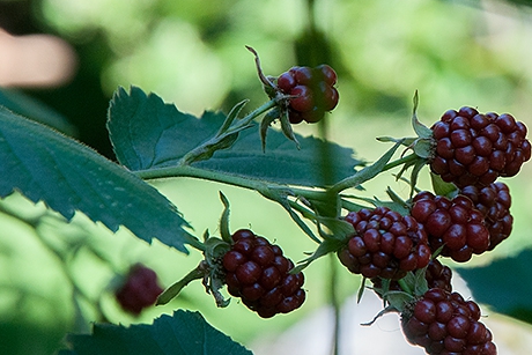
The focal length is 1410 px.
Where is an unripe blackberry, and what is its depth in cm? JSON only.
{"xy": [478, 147], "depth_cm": 24.7}
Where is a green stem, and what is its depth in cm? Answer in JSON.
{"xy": [226, 135], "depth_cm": 24.4}
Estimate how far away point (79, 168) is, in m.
0.230
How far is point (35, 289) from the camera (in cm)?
34.4
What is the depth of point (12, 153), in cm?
22.4
